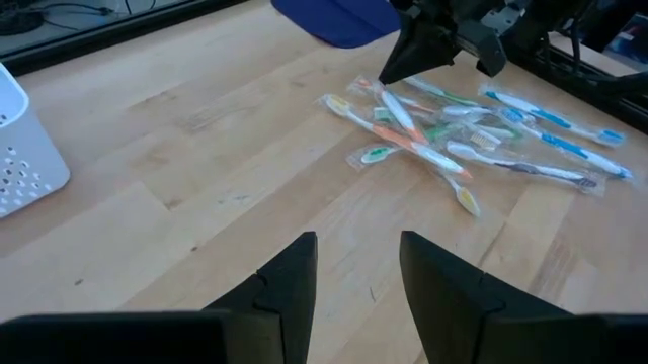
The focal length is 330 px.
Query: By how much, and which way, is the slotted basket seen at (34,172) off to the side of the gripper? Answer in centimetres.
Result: left 24.1 centimetres
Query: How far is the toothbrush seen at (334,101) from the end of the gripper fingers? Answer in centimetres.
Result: 32.1 centimetres
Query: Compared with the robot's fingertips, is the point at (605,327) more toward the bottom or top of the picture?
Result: bottom
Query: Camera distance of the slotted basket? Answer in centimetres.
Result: 25.6 centimetres
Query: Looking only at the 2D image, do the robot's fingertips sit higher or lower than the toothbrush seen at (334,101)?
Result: lower
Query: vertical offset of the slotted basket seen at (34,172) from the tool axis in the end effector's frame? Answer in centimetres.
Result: down 2.3 centimetres
